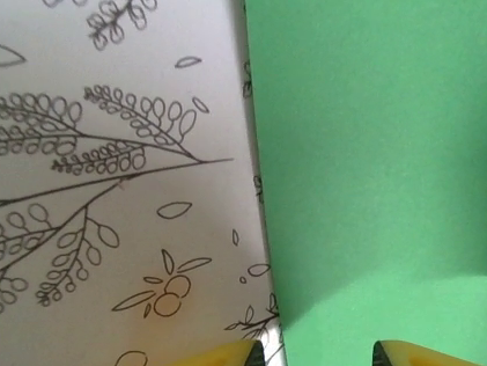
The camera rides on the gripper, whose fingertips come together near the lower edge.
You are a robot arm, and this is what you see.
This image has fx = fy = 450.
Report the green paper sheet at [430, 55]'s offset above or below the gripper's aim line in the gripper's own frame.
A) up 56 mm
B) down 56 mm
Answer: A
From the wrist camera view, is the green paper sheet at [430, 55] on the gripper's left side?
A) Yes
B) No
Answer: B
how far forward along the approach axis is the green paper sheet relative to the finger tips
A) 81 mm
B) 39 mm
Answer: B
